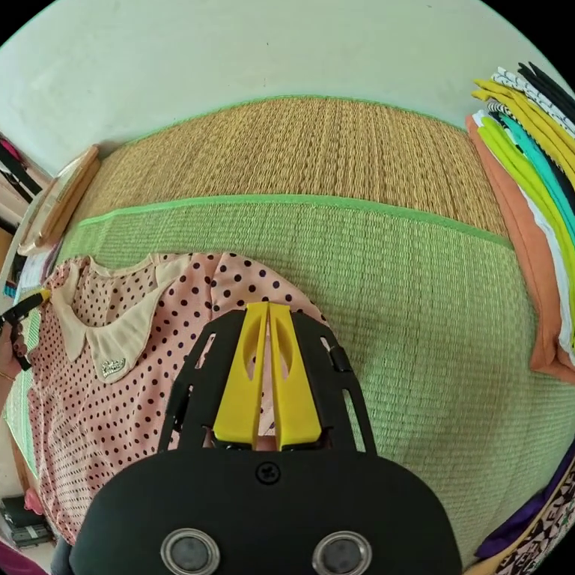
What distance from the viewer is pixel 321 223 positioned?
0.228 m

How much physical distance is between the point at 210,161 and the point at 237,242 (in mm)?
187

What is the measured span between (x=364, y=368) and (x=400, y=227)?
15.6cm

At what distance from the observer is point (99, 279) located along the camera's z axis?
25.9 centimetres

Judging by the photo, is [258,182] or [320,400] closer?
[320,400]

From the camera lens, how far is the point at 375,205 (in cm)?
22.7

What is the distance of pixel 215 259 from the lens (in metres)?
0.210

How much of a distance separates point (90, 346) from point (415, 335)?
0.433 meters

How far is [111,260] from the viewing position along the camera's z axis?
0.270m

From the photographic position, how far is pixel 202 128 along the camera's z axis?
352mm

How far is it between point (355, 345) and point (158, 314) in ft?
0.698

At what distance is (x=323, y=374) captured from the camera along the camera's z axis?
0.251ft

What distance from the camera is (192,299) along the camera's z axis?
0.207m

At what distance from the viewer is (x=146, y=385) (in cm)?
18.5

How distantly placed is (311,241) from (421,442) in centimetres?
23.0

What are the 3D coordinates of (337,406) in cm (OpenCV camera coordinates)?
(1.8, 4.1, 6.5)

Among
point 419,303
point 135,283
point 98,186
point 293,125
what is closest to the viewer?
point 419,303

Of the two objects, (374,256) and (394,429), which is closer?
(394,429)

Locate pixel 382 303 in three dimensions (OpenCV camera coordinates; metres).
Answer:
(0.092, 0.014, 0.190)

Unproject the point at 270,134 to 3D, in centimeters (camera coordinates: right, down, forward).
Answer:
(-2.1, -25.5, 29.9)

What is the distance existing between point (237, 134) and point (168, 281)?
0.948 feet

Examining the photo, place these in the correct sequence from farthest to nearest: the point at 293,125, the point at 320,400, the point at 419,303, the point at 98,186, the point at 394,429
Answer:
the point at 98,186, the point at 293,125, the point at 419,303, the point at 394,429, the point at 320,400

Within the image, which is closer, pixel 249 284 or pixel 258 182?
pixel 249 284
